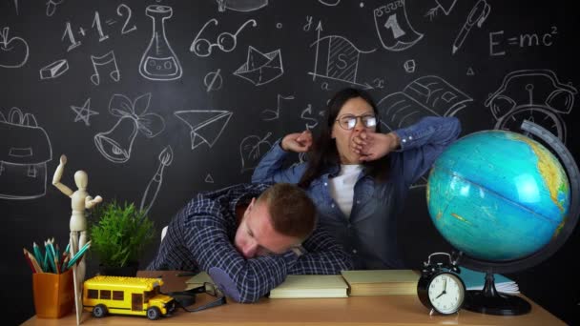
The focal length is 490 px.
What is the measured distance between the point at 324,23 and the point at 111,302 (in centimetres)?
249

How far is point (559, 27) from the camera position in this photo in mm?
3227

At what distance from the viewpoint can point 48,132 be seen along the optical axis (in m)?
3.30

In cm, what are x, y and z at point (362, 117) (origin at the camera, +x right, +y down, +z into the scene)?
(37, -23, 248)

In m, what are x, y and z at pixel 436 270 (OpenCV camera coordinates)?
(0.42, 0.31, 1.41)

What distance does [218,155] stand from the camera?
3340 millimetres

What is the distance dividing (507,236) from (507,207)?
9 cm

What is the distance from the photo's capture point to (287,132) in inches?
131

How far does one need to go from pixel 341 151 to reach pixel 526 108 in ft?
4.81

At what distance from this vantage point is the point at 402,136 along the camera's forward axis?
2.36m

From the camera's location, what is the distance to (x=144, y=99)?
3.33m

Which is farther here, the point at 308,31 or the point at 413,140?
the point at 308,31

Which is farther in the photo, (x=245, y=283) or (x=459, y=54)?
(x=459, y=54)

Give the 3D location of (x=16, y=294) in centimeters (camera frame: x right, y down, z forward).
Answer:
(-184, 88, 328)

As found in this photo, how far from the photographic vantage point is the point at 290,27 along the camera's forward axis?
10.9ft

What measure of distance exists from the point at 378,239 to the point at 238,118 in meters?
1.33

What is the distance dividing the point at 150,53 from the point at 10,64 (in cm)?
94

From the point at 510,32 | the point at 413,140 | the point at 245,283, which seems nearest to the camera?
the point at 245,283

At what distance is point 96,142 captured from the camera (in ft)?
10.8

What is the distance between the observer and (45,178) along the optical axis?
10.8 ft

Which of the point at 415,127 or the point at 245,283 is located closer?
the point at 245,283

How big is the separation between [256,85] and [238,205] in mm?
1585

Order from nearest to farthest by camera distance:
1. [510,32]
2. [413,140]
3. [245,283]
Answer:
[245,283] → [413,140] → [510,32]
